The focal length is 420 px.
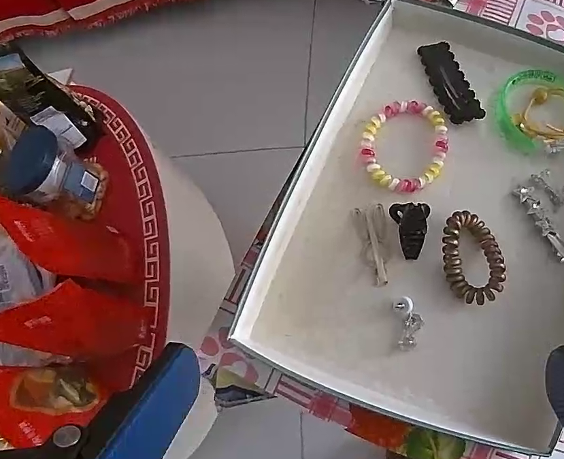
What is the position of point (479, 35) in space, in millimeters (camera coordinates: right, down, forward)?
(152, -158, 284)

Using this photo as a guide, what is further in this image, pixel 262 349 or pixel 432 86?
pixel 432 86

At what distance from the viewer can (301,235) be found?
28.9 cm

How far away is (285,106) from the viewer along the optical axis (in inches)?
37.53

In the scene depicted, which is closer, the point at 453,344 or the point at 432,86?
the point at 453,344

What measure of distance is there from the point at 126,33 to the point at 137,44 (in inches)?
3.46

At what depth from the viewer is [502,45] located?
0.280 metres

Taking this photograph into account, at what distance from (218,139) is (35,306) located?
0.690 m

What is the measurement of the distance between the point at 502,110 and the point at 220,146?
780 mm

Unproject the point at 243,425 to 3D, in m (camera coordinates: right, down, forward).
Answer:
(-0.093, 0.397, 0.797)

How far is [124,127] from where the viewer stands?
634 millimetres

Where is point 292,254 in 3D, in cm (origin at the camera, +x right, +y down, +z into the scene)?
(0.7, 1.7, 28.8)

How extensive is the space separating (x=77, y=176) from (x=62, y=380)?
10.46 inches

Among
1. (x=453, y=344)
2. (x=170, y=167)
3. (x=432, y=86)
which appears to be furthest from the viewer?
(x=170, y=167)

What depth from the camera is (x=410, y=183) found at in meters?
0.270

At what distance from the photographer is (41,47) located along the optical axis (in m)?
1.288

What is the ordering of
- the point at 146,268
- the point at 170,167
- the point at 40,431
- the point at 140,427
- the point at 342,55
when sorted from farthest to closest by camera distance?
the point at 342,55 → the point at 170,167 → the point at 146,268 → the point at 40,431 → the point at 140,427

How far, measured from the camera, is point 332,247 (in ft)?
0.922

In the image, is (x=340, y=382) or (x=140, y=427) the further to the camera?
(x=340, y=382)

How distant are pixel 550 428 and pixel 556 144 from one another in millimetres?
195

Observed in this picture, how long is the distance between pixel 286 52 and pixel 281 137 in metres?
0.243

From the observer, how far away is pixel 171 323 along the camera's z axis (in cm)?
53.0

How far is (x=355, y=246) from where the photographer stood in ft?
0.909
